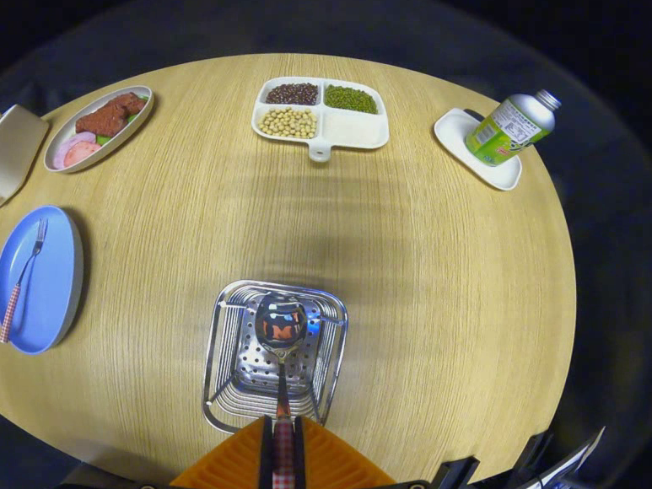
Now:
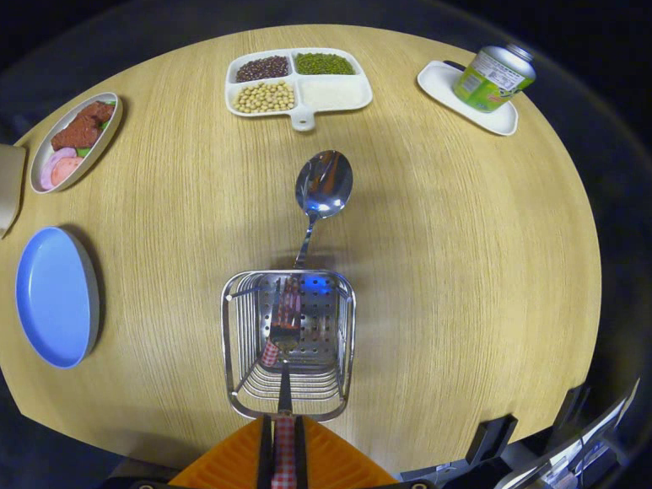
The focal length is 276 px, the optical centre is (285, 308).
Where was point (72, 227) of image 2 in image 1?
[72, 211]
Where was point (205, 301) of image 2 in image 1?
[187, 310]
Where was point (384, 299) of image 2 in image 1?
[364, 336]
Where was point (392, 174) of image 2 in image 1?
[392, 216]
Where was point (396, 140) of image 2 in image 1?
[403, 184]
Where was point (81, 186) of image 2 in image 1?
[90, 173]
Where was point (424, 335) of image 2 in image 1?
[397, 372]
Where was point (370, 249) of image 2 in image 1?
[358, 284]
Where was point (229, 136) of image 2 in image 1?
[246, 153]
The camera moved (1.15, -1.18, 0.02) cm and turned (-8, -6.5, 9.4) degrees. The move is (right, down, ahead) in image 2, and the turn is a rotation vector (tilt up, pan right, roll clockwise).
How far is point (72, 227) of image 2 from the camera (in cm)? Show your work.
In image 1: (72, 211)
Lens distortion: too large to triangulate
Estimated depth ≈ 27.4 cm
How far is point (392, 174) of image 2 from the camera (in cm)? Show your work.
In image 1: (392, 216)
Lens distortion: too large to triangulate
Estimated depth ≈ 21.7 cm
